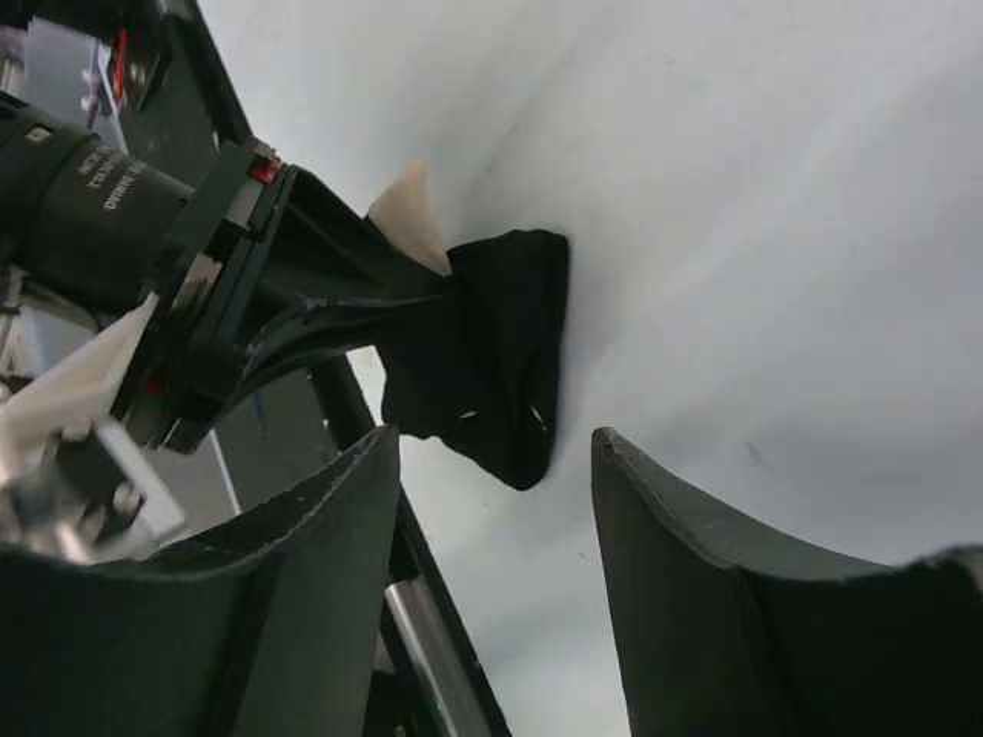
Prompt: In this image, is the black fabric at (472, 356) less than 7.5 centimetres from the tips of the fingers?
Response: No.

